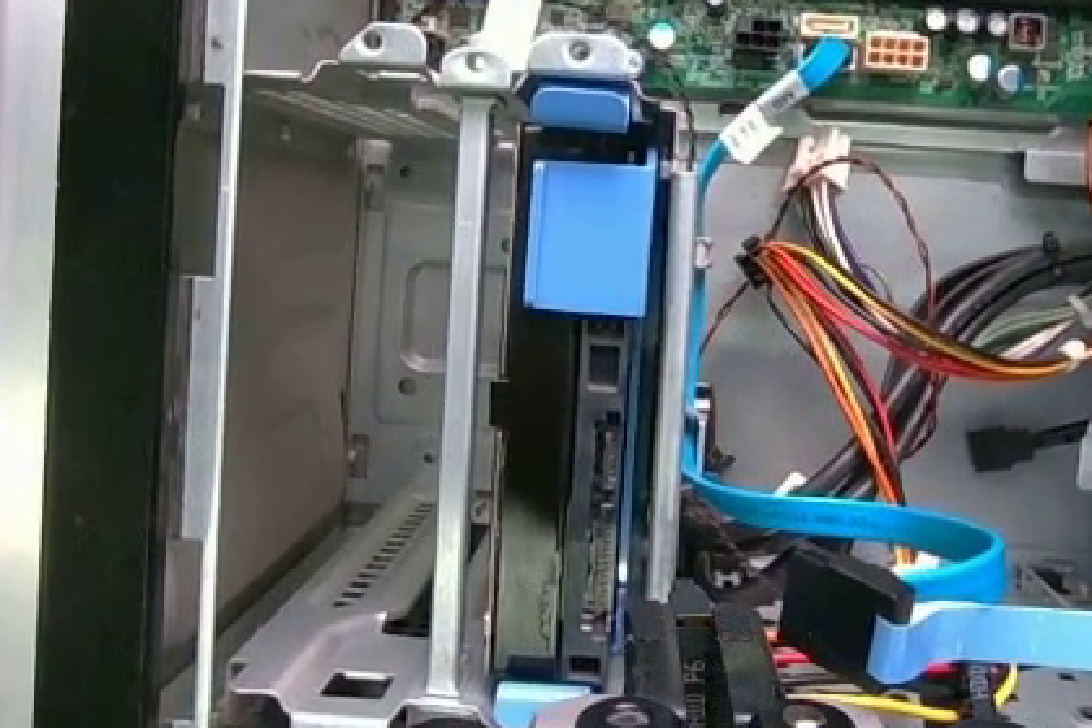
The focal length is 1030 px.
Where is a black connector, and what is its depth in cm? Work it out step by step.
Position in the image: (835, 594)
Opposite edges: (828, 669), (856, 561)
Span in pixels = sqrt((856 - 828)**2 + (669 - 561)**2) = 112 px
Actual span ~ 1.5 cm
Depth = focal length * actual span / span in pixels = 1030 * 1.5 / 112 = 13.8 cm
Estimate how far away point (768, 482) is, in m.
0.334
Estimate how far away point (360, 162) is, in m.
0.330
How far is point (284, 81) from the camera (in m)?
0.183
